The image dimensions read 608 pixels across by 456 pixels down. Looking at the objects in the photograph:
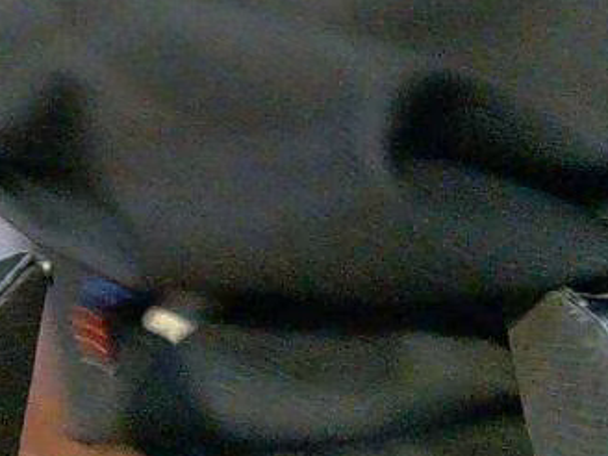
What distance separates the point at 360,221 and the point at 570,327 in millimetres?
28

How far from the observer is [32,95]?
133 mm

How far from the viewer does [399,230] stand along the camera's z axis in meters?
0.10

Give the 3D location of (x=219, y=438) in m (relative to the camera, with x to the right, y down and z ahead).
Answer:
(-0.014, 0.035, 0.127)

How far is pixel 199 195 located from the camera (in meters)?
0.12

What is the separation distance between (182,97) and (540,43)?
55 mm

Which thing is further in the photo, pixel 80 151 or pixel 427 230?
pixel 80 151

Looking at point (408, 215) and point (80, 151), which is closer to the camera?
point (408, 215)

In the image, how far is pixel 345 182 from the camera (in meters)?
0.10

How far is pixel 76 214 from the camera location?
0.14 m

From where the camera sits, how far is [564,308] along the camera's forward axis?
0.10 metres

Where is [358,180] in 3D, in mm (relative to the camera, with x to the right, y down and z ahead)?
(7, -6, 101)

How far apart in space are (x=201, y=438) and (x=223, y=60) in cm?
6.4

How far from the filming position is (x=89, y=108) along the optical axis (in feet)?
0.43

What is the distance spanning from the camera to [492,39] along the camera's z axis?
0.11m

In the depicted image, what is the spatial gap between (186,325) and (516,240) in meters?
0.06

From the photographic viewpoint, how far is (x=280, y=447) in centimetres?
12.8

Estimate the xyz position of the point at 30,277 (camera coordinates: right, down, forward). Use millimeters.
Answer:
(-36, 7, 97)

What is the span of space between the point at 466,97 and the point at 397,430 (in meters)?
0.05
